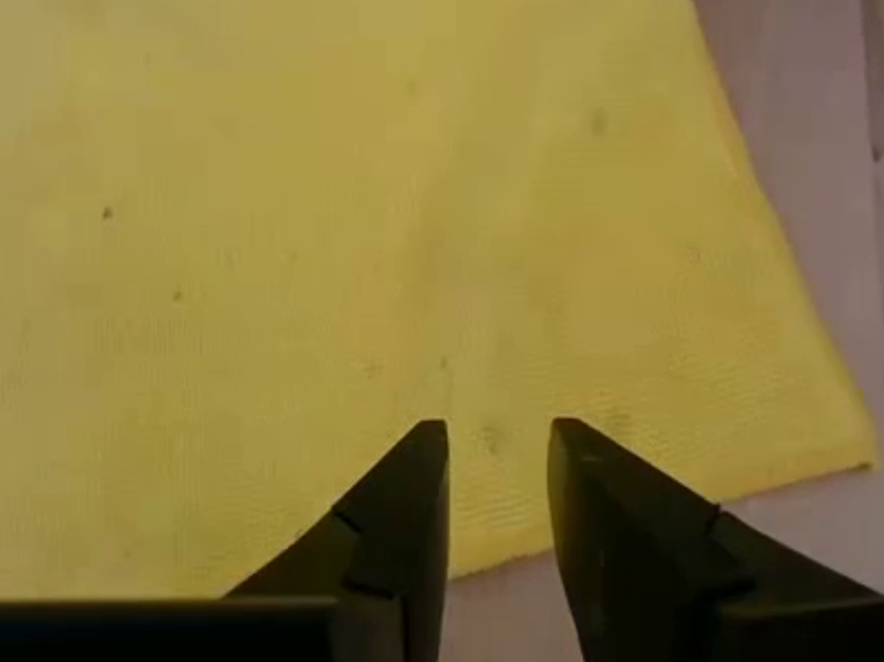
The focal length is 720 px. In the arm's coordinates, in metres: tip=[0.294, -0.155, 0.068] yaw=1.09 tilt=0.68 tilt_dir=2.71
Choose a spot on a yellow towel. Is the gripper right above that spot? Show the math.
Yellow towel: at (202, 198)
Where the gripper would land: (479, 505)
Offset right in the image ≈ -0.080 m
Offset up in the image ≈ 0.088 m
Image right, in the arm's axes = (cos(yaw), sin(yaw)) = (cos(1.09), sin(1.09)) = (0.462, 0.887)
Image up, in the arm's axes = (-sin(yaw), cos(yaw)) = (-0.887, 0.462)
Move = offset right · image right + offset up · image up = -0.080 · (0.462, 0.887) + 0.088 · (-0.887, 0.462) = (-0.115, -0.030) m
Goal = tip + move = (0.294, -0.155) + (-0.115, -0.030) = (0.179, -0.185) m
Distance to move = √((-0.115)² + (-0.030)²) = 0.119 m
Lined up (within 0.02 m)? 0.119 ≥ 0.02, so no
